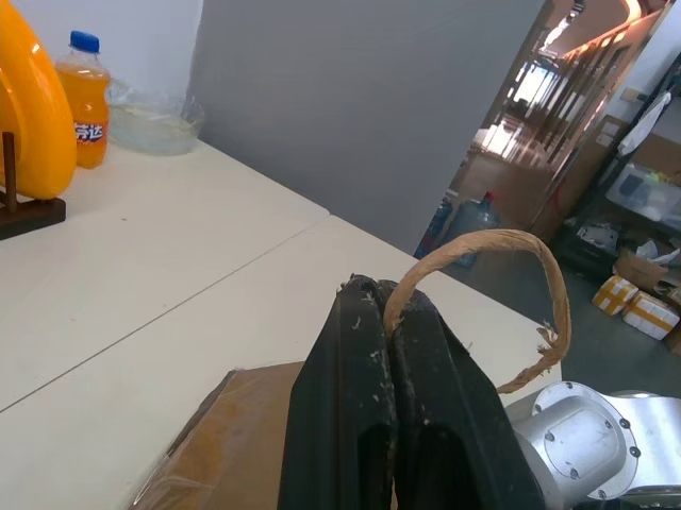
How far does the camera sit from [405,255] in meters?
0.620

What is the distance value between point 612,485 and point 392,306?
0.705ft

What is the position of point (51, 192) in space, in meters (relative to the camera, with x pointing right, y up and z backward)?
(-0.275, 0.060, -0.395)

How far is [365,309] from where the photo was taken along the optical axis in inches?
2.93

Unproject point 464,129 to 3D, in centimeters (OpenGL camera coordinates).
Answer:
(24.7, 25.5, -84.1)

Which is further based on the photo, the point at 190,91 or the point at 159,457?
the point at 190,91

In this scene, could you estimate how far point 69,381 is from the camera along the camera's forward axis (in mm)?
280

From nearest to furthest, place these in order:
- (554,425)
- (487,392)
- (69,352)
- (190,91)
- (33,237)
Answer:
(487,392) → (554,425) → (69,352) → (33,237) → (190,91)

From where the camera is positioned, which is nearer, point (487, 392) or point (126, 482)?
point (487, 392)

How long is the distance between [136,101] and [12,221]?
1.173ft

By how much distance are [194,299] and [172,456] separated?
15.8cm

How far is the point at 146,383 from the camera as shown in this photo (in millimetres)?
297

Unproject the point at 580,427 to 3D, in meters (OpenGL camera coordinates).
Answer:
(0.121, -0.088, -0.211)

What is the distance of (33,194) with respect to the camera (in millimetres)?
391

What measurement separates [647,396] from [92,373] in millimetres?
351

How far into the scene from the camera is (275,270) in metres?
0.471

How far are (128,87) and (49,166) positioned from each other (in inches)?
13.96

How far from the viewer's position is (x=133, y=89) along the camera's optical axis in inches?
26.65

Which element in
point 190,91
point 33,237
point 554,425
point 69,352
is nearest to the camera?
point 554,425

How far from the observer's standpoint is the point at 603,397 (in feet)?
0.748

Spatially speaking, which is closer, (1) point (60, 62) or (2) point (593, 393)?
(2) point (593, 393)

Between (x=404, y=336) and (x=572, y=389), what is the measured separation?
0.208m

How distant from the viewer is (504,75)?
0.789 m
